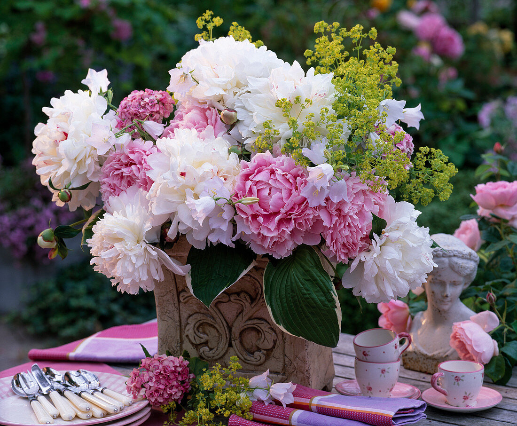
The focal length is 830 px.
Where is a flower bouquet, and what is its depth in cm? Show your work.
Pixel: (249, 175)
Endpoints: (35, 160), (451, 187)
Span in the image = sqrt((451 - 35)^2 + (187 - 160)^2) = 417 px
Actual span ≈ 50.7 cm
Distance from the camera = focal length * actual span / span in the image = 830 * 50.7 / 417 = 100.9 cm
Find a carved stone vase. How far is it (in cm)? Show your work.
Pixel: (236, 330)
Endpoints: (154, 291), (332, 376)
Span in the image = sqrt((332 - 154)^2 + (376 - 291)^2) = 197 px
Actual span ≈ 26.5 cm
Distance from the camera = focal length * actual span / span in the image = 830 * 26.5 / 197 = 111.6 cm
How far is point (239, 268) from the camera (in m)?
1.017
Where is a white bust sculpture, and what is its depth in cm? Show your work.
Pixel: (441, 304)
Endpoints: (423, 370), (459, 240)
Span in the image = sqrt((459 - 423)^2 + (370 - 240)^2) = 135 px
Actual span ≈ 19.9 cm
Distance from the camera = focal length * actual span / span in the image = 830 * 19.9 / 135 = 122.3 cm
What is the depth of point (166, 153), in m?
0.994
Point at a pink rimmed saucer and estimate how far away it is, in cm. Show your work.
Pixel: (394, 392)
Endpoints: (335, 387), (420, 392)
Span in the image = sqrt((420 - 335)^2 + (392 - 387)^2) = 85 px
Actual span ≈ 11.8 cm
Distance from the camera = focal length * actual span / span in the image = 830 * 11.8 / 85 = 115.2 cm
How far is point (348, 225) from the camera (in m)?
0.981
